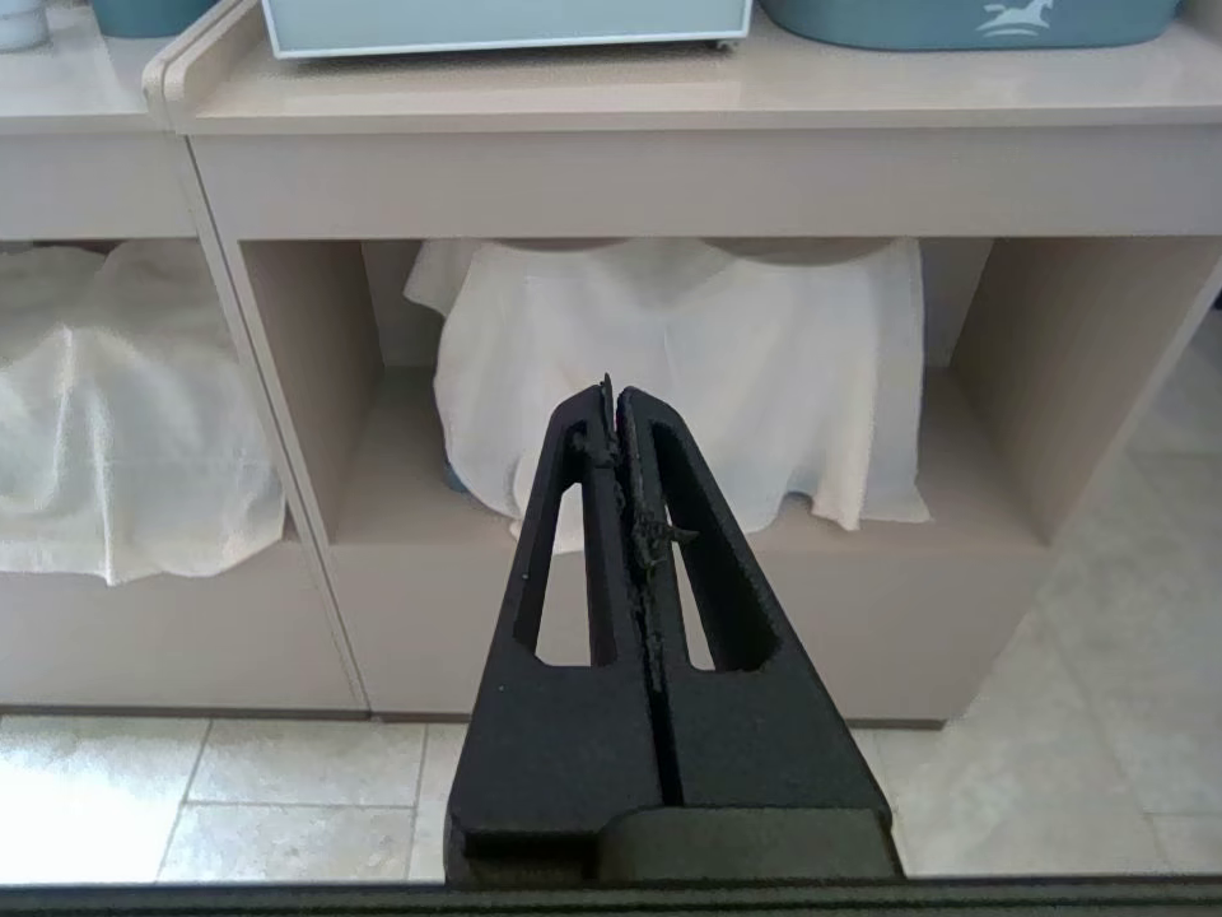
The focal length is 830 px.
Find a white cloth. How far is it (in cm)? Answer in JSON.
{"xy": [760, 333], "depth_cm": 82.0}
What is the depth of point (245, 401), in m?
0.916
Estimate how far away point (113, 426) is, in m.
0.907
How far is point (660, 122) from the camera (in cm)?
59.6
